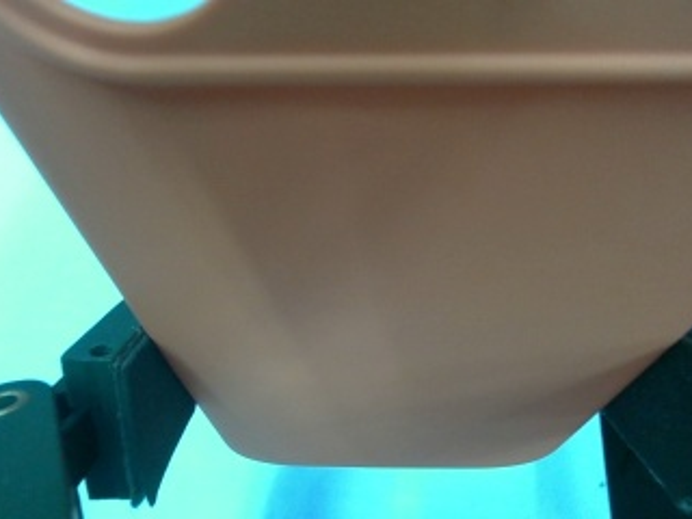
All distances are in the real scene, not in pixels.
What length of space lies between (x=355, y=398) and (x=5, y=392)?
5.2 centimetres

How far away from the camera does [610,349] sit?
69 mm

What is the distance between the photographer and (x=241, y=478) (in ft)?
0.485

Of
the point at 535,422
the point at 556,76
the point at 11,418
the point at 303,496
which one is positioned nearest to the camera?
the point at 556,76

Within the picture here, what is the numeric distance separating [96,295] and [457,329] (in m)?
0.160

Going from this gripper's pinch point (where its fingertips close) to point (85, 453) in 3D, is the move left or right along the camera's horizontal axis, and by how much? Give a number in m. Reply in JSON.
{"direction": "left", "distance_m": 0.046}

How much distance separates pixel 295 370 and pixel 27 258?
0.165 meters

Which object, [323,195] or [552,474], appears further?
[552,474]

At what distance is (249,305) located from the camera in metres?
0.062

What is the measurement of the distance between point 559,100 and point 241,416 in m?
0.075

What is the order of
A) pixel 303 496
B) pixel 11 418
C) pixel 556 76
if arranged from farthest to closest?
1. pixel 303 496
2. pixel 11 418
3. pixel 556 76

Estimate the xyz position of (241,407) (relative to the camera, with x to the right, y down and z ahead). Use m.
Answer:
(-0.019, 0.027, 0.085)

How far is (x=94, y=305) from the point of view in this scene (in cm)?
17.7

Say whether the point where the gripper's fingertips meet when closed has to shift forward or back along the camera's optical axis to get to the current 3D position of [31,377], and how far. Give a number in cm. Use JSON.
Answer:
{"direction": "forward", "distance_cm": 4.9}

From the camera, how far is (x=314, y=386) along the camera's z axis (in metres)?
0.077

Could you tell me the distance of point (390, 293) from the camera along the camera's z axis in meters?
0.059

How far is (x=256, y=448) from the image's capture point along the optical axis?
99mm

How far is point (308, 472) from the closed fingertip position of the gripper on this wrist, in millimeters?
73

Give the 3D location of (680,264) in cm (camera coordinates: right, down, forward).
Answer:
(3.9, 0.1, 5.5)

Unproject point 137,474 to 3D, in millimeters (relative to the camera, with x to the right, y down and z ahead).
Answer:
(-31, 32, 70)

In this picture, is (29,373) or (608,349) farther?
(29,373)

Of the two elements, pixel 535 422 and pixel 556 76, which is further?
pixel 535 422

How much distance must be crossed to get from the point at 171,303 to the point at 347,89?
0.039 m

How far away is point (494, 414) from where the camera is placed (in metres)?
0.084

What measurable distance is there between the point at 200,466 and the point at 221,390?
0.085 m

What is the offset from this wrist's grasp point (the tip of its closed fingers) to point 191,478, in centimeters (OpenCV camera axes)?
(-5.8, 6.2, 3.4)

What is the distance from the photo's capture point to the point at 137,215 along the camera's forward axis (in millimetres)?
51
